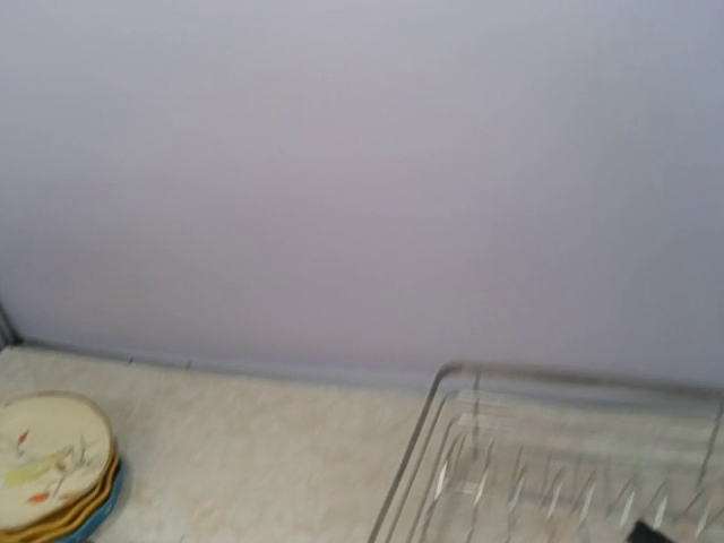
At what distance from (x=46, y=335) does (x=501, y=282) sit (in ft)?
2.50

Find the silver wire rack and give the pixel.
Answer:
[566,451]

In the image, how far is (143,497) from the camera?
600mm

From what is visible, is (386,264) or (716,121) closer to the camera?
(716,121)

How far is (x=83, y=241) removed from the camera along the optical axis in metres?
0.78

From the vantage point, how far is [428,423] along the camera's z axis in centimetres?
65.3

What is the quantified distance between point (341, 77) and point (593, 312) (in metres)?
0.38

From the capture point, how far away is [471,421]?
0.64m

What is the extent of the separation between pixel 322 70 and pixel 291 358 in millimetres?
390

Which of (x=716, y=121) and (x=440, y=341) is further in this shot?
(x=440, y=341)

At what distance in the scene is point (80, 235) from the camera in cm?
77.9

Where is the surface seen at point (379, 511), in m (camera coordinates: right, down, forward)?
(0.023, 0.241, 0.553)

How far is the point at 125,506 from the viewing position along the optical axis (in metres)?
0.59

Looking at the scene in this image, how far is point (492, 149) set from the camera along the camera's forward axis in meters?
0.56

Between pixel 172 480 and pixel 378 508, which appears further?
pixel 172 480

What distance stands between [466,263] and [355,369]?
224 mm

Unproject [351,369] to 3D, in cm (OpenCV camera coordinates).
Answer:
(-0.7, 12.9, 76.1)

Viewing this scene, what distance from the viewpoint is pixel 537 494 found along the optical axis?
1.778 ft
